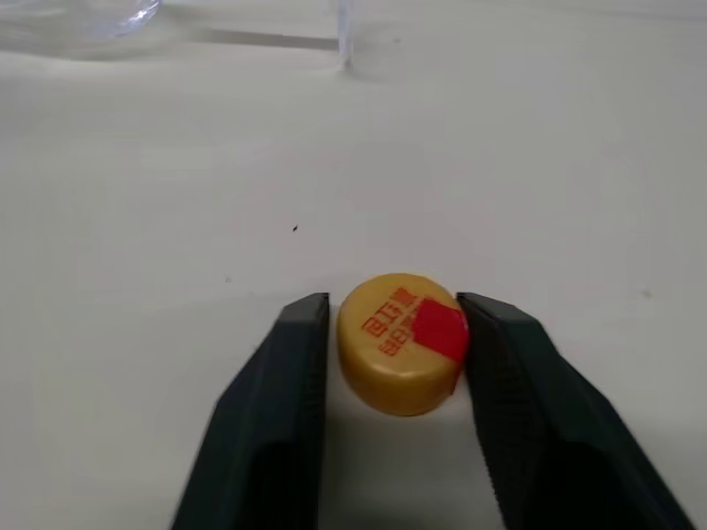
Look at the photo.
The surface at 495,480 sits 8 cm from the camera.
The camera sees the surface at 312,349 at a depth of 7 cm.
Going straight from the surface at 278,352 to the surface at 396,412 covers 4 cm.
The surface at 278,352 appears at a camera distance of 7 cm.
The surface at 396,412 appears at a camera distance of 9 cm.
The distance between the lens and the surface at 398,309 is 9 cm.
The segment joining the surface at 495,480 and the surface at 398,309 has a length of 4 cm.
